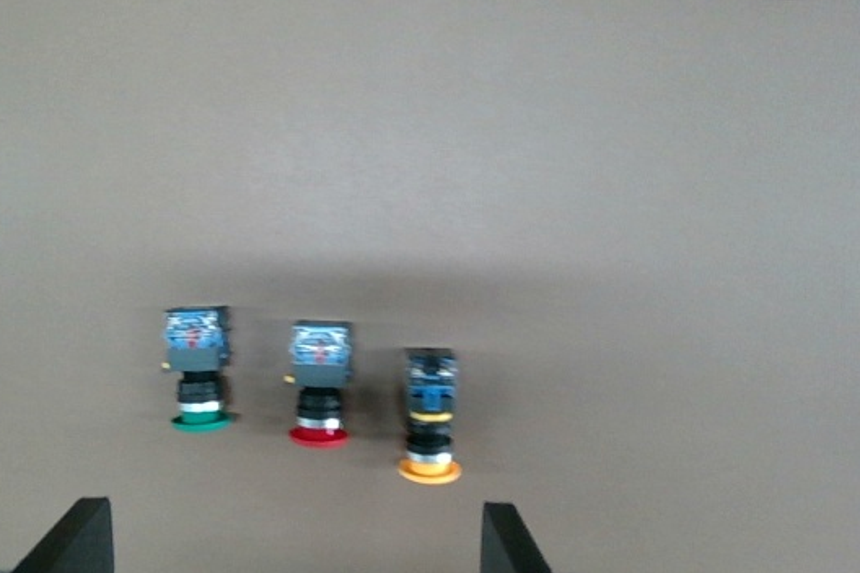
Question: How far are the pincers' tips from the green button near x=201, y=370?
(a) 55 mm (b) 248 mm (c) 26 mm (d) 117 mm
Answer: b

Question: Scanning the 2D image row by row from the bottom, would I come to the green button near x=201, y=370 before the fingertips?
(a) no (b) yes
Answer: a

